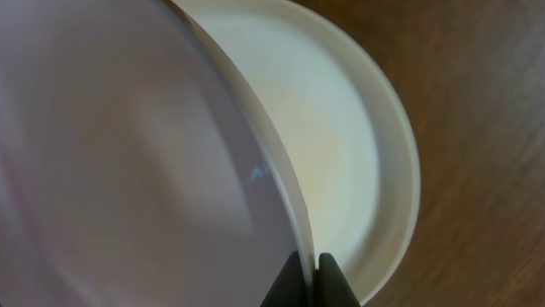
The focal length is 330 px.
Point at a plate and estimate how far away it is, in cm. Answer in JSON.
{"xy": [316, 79], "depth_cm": 17.9}
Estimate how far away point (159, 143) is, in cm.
10.7
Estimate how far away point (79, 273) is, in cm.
14.2
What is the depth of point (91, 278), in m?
0.14
